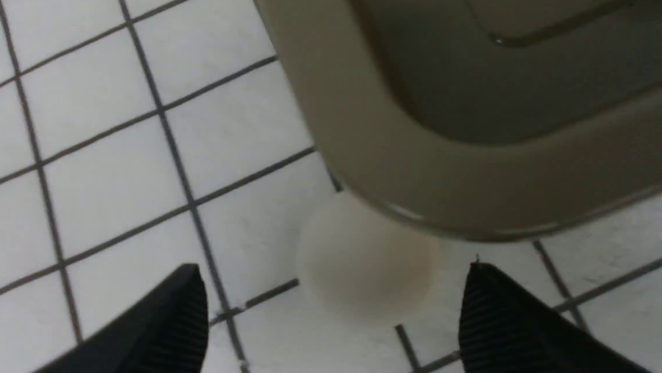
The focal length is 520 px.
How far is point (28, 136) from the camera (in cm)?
19.6
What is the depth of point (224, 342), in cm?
16.5
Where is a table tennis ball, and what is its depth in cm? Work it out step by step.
Position in the image: (368, 259)
Endpoints: (301, 235), (425, 299)
Span in the image = sqrt((425 - 301)^2 + (299 - 235)^2) = 140 px
Physical span ≈ 4.4 cm
Distance from the camera = focal length * physical span / span in the image = 520 * 4.4 / 140 = 16.3 cm
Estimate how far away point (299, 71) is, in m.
0.09
